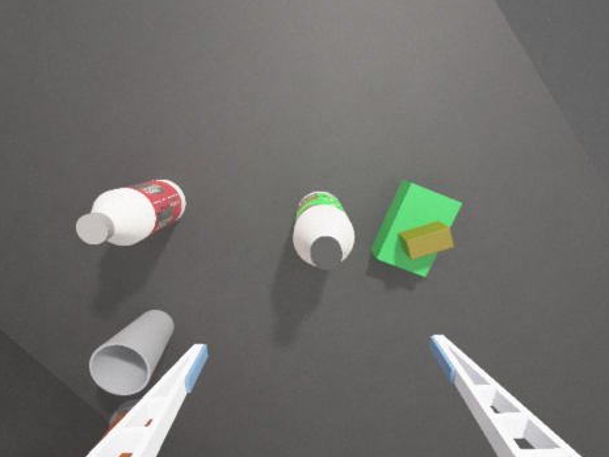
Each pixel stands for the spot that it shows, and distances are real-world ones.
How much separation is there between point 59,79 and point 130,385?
0.42 m

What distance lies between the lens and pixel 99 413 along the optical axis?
599 mm

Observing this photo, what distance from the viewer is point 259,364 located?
57.5cm

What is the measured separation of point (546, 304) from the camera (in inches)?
21.46

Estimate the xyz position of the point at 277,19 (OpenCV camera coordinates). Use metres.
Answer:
(-0.034, -0.268, 0.458)

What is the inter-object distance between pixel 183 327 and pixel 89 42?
41.8 centimetres

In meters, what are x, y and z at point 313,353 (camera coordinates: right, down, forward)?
(0.015, 0.206, 0.569)

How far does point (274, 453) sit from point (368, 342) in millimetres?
273

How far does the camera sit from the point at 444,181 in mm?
503

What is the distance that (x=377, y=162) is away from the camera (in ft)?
1.63

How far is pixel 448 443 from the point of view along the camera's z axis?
1.996 feet

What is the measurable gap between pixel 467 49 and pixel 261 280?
0.43m

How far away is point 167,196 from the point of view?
458 mm

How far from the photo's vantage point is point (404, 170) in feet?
1.64
